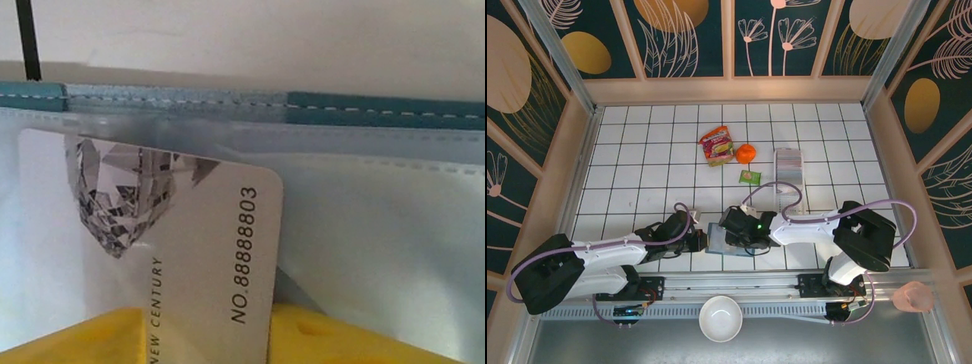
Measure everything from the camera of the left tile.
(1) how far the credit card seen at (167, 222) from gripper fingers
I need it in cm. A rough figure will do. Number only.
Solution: 2
